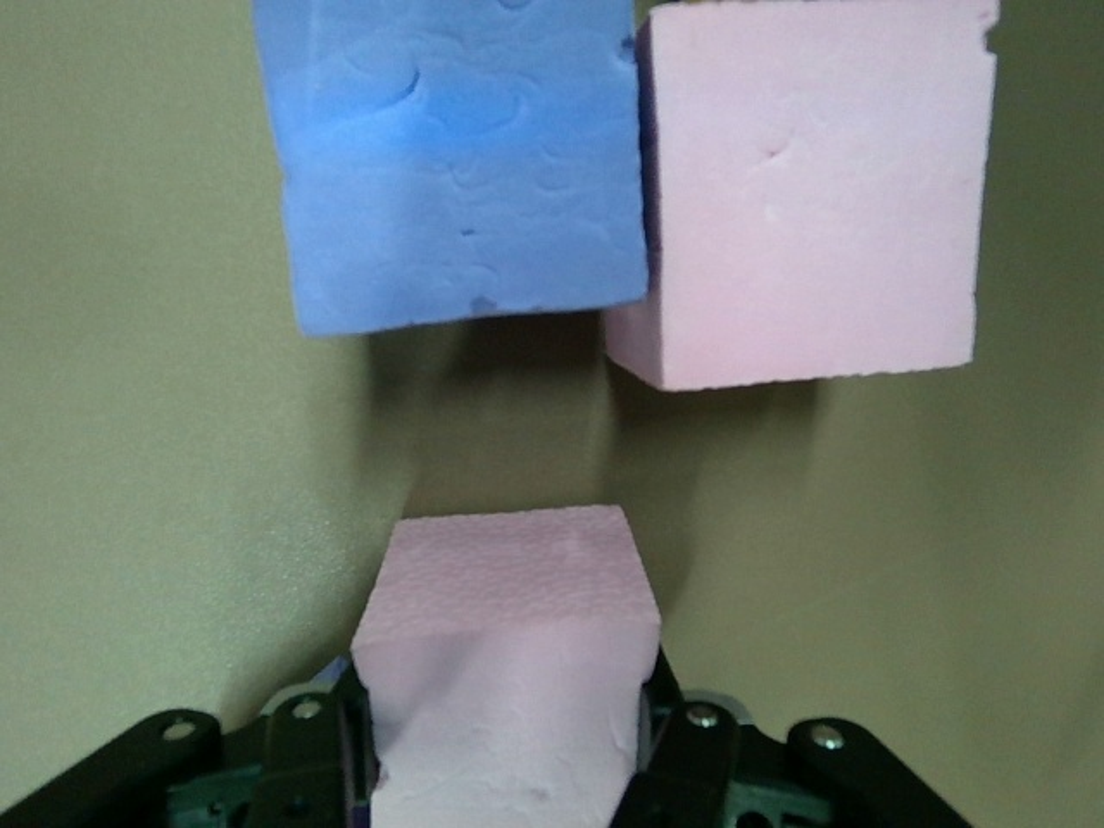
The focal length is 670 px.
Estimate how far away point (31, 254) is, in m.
0.16
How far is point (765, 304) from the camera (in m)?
0.12
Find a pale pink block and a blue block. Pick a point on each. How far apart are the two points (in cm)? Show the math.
Pale pink block: pixel (818, 159), depth ≈ 11.3 cm
Blue block: pixel (457, 150), depth ≈ 10.9 cm
Gap in the image plane ≈ 6.0 cm
Depth gap = 11.3 - 10.9 = 0.4 cm
Distance = sqrt(gap in the image plane^2 + depth gap^2) = sqrt(6.0^2 + 0.4^2) = 6.0 cm
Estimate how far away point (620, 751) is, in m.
0.13
